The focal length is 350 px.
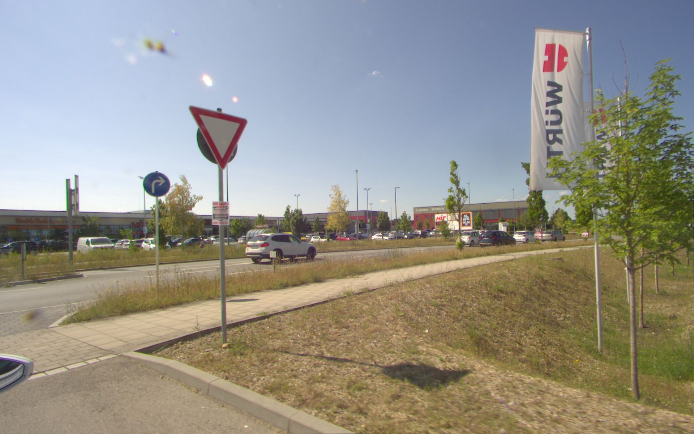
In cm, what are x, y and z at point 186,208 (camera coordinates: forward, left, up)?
(2966, 1346, 125)

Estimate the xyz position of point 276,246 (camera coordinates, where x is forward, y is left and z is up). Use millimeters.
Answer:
(18630, 3727, -1145)

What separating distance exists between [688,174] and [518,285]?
5498mm

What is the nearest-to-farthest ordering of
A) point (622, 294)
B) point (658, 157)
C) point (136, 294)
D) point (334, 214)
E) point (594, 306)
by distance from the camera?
1. point (658, 157)
2. point (136, 294)
3. point (594, 306)
4. point (622, 294)
5. point (334, 214)

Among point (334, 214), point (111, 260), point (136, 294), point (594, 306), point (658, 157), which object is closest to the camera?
point (658, 157)

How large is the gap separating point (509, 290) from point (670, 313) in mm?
7415

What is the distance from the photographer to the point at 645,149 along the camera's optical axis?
5461 millimetres

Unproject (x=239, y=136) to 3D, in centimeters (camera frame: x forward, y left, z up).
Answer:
(488, 149, 115)

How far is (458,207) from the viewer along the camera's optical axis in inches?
861

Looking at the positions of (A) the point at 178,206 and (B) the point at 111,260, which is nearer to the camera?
(B) the point at 111,260

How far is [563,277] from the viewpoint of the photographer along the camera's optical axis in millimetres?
13575

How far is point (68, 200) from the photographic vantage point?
1951cm

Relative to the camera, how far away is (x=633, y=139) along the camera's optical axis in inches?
218

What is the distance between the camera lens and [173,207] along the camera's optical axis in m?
29.5

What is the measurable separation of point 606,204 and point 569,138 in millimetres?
3978

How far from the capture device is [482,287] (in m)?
9.30

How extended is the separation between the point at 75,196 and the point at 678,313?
90.6ft

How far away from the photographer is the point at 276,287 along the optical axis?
9.46 m

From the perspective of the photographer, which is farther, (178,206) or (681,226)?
(178,206)

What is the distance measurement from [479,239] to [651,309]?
17992 millimetres

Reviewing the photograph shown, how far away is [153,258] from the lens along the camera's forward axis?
2183 cm

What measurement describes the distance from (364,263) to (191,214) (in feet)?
70.4

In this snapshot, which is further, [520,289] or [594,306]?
[594,306]
